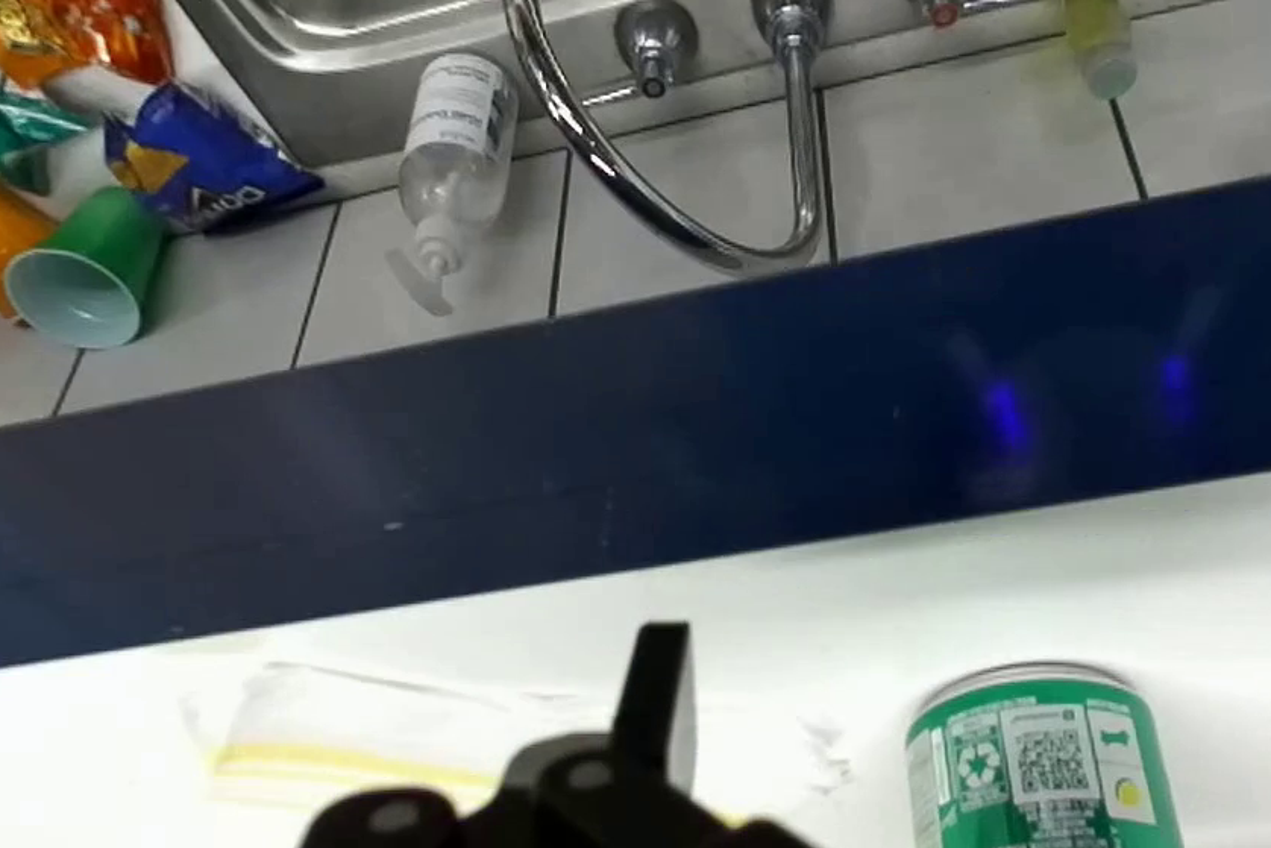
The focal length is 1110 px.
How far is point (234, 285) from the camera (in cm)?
88.4
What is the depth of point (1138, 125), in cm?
74.9
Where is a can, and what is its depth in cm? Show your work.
Pixel: (1038, 783)
Edge pixels: (911, 794), (1165, 774)
Apparent size = sqrt((1165 - 911)**2 + (794 - 774)**2) = 255 px
Real size ~ 5.4 cm
Depth = focal length * real size / apparent size = 1110 * 5.4 / 255 = 23.5 cm
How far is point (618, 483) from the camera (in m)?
0.220
